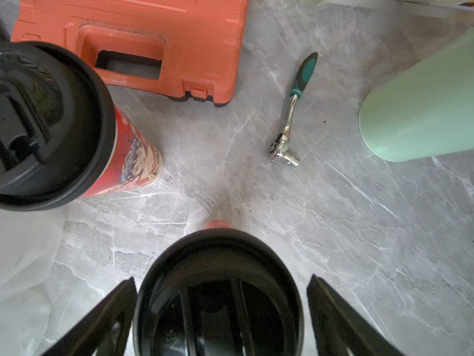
- claw alignment to the mint-green cup near <432, 101>: Right by 204 millimeters and up by 64 millimeters
- finger-to-chrome ratchet near <279, 147> gap: 201 millimeters
- the mint-green cup near <432, 101> along-axis offset from the jaw tips: 139 millimeters
